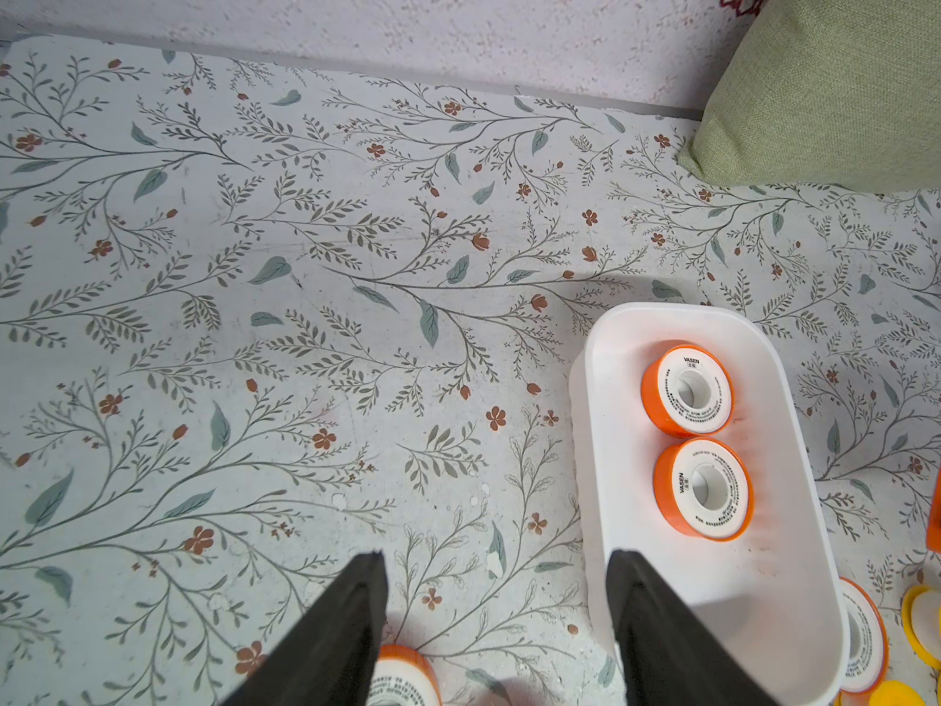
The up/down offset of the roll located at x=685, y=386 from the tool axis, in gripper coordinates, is 3.3 inches down.
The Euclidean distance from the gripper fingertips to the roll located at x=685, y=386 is 10.7 inches.
